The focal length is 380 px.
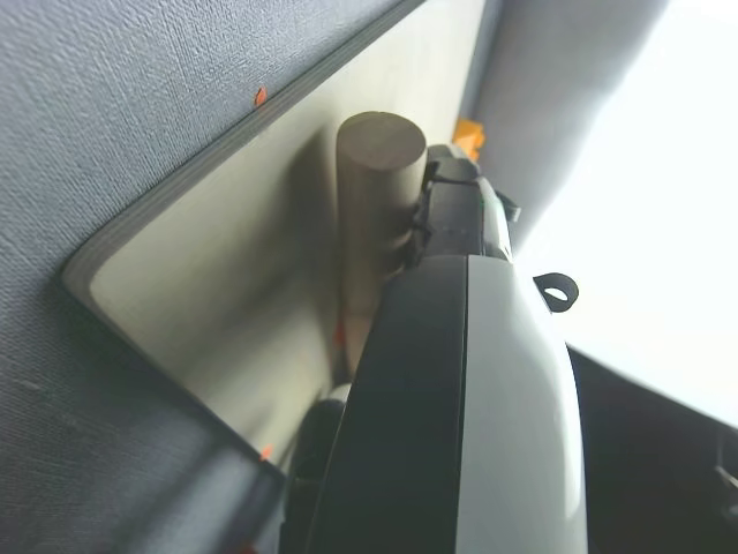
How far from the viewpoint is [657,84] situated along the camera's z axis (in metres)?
0.275

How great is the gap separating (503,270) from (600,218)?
36.7cm

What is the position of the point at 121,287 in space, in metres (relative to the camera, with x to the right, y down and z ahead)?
(-0.053, -0.001, 0.069)

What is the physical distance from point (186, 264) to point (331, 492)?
6.0 cm

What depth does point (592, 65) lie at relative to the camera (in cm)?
27.5

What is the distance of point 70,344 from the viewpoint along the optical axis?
2.80 inches

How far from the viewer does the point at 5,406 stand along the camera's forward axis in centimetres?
6.4

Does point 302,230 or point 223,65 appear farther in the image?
point 302,230

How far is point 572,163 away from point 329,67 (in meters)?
0.300

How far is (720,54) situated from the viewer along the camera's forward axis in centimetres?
25.0

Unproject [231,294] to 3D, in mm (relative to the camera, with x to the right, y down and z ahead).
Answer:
(-47, 1, 103)

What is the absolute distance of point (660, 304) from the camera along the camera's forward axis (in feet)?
1.442

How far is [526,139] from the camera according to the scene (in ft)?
1.097

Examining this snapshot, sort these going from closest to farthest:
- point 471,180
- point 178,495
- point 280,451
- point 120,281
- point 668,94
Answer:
point 120,281 → point 471,180 → point 178,495 → point 280,451 → point 668,94

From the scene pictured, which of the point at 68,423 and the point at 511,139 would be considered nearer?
the point at 68,423

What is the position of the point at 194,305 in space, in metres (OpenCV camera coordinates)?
(-0.050, 0.004, 0.091)

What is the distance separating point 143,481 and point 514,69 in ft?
1.130

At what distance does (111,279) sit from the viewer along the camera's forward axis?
0.067 metres

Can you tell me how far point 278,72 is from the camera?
9.0 cm

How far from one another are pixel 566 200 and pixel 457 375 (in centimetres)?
36.6

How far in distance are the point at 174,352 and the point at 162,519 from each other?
91mm

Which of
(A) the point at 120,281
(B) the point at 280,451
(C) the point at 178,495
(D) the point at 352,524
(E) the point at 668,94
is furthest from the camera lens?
(E) the point at 668,94

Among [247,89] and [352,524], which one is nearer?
[352,524]
